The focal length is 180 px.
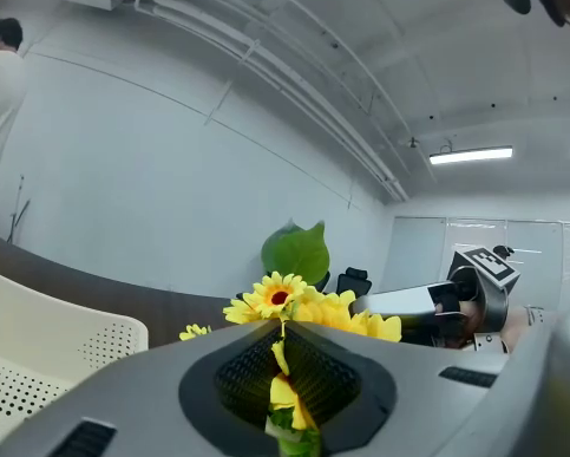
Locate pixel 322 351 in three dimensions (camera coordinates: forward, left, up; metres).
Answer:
(0.070, -0.017, -0.055)

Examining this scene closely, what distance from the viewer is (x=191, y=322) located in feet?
1.46

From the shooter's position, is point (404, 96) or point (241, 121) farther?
point (404, 96)

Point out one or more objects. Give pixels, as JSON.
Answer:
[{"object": "basket wall", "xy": [27, 327]}]

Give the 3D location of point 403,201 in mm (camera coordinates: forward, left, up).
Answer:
(3247, -2409, 556)

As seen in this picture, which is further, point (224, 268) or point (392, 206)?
point (392, 206)

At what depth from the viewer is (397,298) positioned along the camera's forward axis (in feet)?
0.45

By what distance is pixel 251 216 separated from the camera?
1886 millimetres

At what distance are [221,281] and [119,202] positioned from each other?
1.20 metres

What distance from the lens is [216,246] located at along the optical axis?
5.544ft

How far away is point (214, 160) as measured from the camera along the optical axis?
5.343 ft

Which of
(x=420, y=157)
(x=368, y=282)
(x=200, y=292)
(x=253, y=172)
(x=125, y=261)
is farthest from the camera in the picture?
(x=420, y=157)

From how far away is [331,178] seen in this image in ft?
8.39

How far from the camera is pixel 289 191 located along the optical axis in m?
2.14

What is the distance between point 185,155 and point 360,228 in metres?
2.81

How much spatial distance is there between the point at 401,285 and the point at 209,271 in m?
3.18

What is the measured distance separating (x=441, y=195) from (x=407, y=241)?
3.600ft

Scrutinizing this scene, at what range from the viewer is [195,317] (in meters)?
0.49
